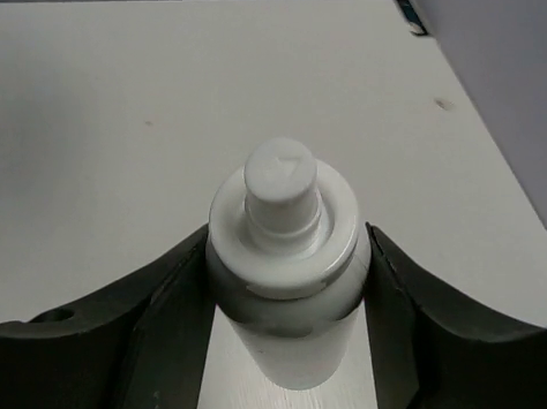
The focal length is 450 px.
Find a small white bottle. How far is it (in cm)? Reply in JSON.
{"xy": [286, 248], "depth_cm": 10.4}
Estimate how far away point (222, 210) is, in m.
0.112
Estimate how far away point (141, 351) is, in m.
0.074
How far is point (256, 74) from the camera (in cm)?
66.6
